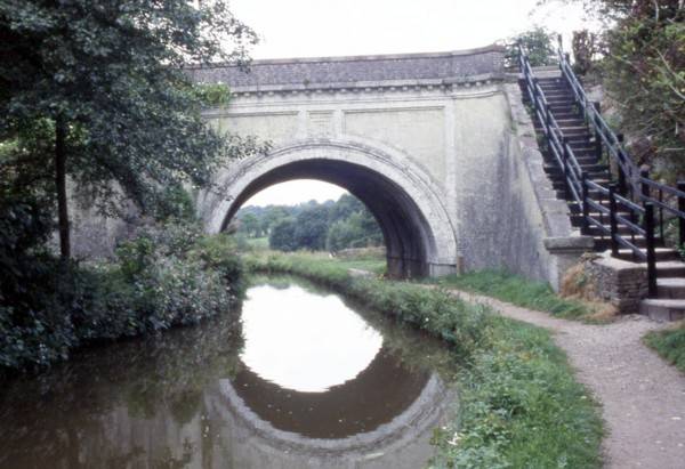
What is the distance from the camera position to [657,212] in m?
10.8

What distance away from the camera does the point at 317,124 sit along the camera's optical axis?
613 inches

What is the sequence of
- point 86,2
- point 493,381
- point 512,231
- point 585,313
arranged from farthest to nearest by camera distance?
1. point 512,231
2. point 585,313
3. point 86,2
4. point 493,381

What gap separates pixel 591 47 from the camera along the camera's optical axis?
12797 millimetres

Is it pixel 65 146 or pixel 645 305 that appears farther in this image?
pixel 65 146

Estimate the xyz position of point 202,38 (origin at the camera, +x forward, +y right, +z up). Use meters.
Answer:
(8.34, -1.64, 2.30)

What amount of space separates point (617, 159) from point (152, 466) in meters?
7.31

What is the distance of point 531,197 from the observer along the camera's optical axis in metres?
12.6

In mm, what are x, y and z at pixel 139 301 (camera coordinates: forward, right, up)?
(10836, -3088, -1026)

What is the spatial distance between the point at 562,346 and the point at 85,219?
393 inches

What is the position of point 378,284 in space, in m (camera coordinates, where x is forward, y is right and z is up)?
(14.64, 0.74, -1.03)

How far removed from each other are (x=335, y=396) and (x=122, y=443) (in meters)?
2.38

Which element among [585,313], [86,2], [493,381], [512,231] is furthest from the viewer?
[512,231]

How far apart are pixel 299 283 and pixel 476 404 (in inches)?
852

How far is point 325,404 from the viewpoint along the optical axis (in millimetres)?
7070

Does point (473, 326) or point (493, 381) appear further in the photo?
point (473, 326)

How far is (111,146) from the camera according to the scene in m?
7.65

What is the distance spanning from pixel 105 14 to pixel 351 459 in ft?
16.2

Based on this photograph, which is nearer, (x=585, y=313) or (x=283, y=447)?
(x=283, y=447)

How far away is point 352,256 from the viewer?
116 feet

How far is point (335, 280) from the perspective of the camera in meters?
21.0

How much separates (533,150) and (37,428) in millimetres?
10080

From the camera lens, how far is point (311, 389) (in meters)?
7.67
